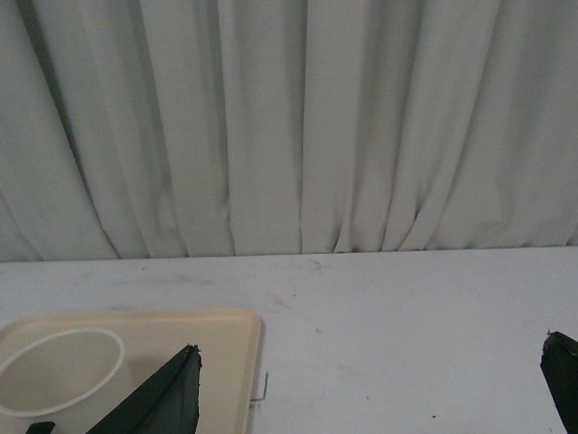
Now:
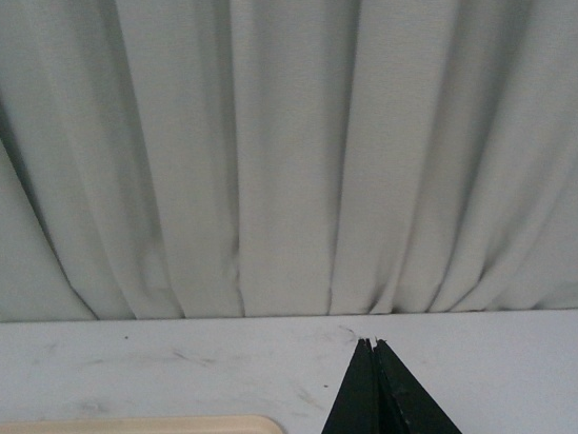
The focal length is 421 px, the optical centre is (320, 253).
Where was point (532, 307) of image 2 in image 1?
[464, 247]
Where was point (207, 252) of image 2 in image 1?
[205, 197]
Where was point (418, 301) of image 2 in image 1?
[370, 240]
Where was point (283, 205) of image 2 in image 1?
[260, 159]
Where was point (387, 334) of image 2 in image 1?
[345, 264]
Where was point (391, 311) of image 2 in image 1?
[350, 250]
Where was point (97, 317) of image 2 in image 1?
[120, 257]
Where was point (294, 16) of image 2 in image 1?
[261, 20]
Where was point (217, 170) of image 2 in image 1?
[211, 131]
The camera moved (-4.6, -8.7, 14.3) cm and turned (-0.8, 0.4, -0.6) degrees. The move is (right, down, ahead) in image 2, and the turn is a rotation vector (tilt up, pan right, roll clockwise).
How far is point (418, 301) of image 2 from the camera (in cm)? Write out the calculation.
In image 1: (370, 240)
Lens distortion: small
Corrected for the turn = (370, 240) rotated by (0.8, -0.4, 0.6) degrees = (367, 235)
Parallax in y = 235 − 301 = -66 px
Pixels from centre = 235 − 253 = -18 px
Depth = (focal length × move down − pixels from centre × move ahead) / parallax = (421 × (-8.7) − (-18) × 14.3) / (-66) = (-3662.7 − (-257.4)) / (-66) = -3405.3 / (-66) = 51.6 cm
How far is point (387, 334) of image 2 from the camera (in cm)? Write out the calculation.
In image 1: (345, 264)
Lens distortion: small
Corrected for the turn = (345, 264) rotated by (0.8, -0.4, 0.6) degrees = (342, 258)
Parallax in y = 258 − 334 = -76 px
Pixels from centre = 258 − 253 = 5 px
Depth = (focal length × move down − pixels from centre × move ahead) / parallax = (421 × (-8.7) − 5 × 14.3) / (-76) = (-3662.7 − 71.5) / (-76) = -3734.2 / (-76) = 49.1 cm
